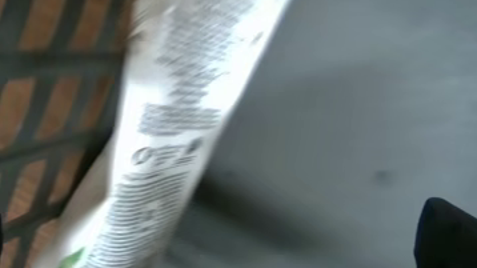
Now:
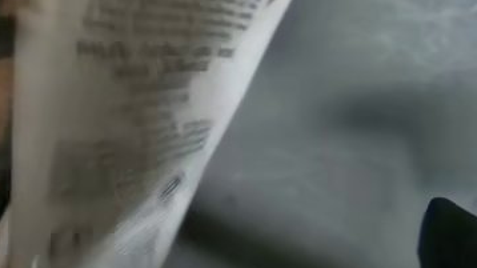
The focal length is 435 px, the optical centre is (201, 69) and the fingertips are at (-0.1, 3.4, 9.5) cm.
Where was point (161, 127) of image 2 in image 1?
[192, 107]
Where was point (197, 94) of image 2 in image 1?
[212, 91]
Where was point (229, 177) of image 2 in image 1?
[229, 159]
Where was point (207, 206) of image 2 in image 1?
[214, 178]
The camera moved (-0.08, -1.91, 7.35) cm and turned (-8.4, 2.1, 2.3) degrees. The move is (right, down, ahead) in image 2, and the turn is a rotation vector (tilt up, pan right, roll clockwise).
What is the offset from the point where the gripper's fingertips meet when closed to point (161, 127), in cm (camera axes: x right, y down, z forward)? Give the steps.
Match in image 1: (192, 107)
Lens distortion: small
With the camera's turn undone = (192, 107) rotated by (8.4, -2.1, -2.3) degrees = (176, 44)
Parallax in y = 44 - 127 = -83 px
Pixels from centre = 44 - 69 = -25 px
Depth = (focal length * move down - pixels from centre * move ahead) / parallax = (435 * (-1.91) - (-25) * 7.35) / (-83) = (-830.85 - (-183.75)) / (-83) = -647.1 / (-83) = 7.8 cm
Right of the camera = (x - centre x) * depth / focal length = (161 - 201) * 7.8 / 435 = -0.7 cm
Down from the camera = (y - centre y) * depth / focal length = (127 - 69) * 7.8 / 435 = 1.0 cm
Offset = (right, down, depth) - fingertips = (-0.7, 1.0, 7.8) - (-0.1, 3.4, 9.5) = (-0.6, -2.4, -1.7) cm
Between the fingers? no
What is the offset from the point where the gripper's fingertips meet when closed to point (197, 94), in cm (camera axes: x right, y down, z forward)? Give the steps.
Match in image 1: (212, 91)
Lens distortion: small
With the camera's turn undone = (212, 91) rotated by (8.4, -2.1, -2.3) degrees = (196, 27)
Parallax in y = 27 - 94 = -67 px
Pixels from centre = 27 - 69 = -42 px
Depth = (focal length * move down - pixels from centre * move ahead) / parallax = (435 * (-1.91) - (-42) * 7.35) / (-67) = (-830.85 - (-308.7)) / (-67) = -522.15 / (-67) = 7.8 cm
Right of the camera = (x - centre x) * depth / focal length = (197 - 201) * 7.8 / 435 = -0.1 cm
Down from the camera = (y - centre y) * depth / focal length = (94 - 69) * 7.8 / 435 = 0.4 cm
Offset = (right, down, depth) - fingertips = (-0.1, 0.4, 7.8) - (-0.1, 3.4, 9.5) = (0.0, -3.0, -1.7) cm
Between the fingers? no
